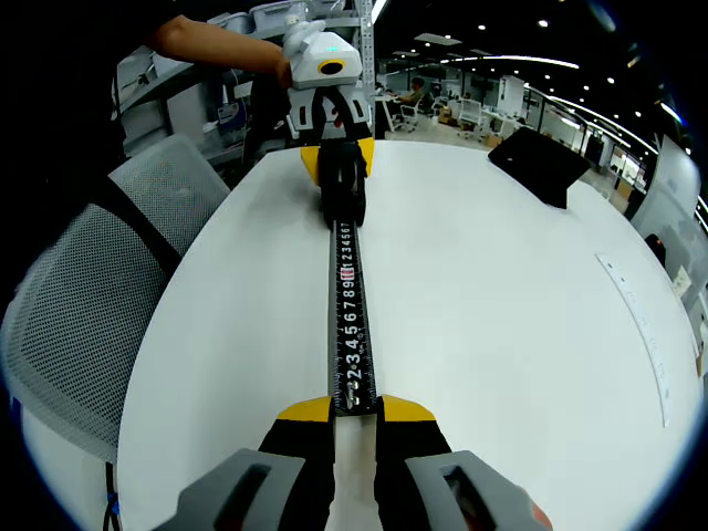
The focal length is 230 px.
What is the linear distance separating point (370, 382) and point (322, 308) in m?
0.07

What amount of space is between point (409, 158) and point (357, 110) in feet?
0.68

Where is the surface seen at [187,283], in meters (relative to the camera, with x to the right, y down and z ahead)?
(-0.177, 0.003, 0.198)

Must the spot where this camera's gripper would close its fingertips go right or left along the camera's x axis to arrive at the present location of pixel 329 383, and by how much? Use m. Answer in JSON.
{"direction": "left", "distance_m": 0.021}

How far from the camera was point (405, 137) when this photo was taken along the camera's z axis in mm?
2923

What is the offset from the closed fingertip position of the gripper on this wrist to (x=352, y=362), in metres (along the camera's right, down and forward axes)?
(-0.007, -0.014, 0.007)

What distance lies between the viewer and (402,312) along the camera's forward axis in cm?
17.2

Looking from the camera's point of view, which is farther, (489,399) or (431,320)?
(431,320)

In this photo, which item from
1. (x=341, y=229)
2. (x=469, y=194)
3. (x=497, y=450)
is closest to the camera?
(x=497, y=450)

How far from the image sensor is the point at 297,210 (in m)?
0.28

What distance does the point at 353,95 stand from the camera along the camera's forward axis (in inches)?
8.62

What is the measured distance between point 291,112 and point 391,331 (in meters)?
0.26

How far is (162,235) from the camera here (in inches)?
8.28

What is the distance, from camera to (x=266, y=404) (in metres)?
0.13

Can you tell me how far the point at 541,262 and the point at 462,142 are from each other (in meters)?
3.82

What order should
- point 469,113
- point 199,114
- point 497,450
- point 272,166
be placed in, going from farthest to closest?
point 469,113, point 199,114, point 272,166, point 497,450

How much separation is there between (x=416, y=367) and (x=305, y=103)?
0.29m

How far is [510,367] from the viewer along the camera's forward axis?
136 mm

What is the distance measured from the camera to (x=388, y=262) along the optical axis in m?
0.21

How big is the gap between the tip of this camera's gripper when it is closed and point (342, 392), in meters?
0.01

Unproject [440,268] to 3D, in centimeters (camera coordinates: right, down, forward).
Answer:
(7.5, -1.1, 20.3)

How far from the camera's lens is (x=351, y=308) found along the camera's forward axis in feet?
0.53

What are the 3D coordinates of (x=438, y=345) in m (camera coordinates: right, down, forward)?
(0.057, 0.045, 0.153)

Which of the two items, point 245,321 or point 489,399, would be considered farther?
point 245,321

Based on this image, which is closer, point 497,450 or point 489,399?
point 497,450

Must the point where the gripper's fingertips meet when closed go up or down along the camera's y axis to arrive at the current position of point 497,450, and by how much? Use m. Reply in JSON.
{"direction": "down", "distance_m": 0.045}

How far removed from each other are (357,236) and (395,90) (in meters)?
5.18
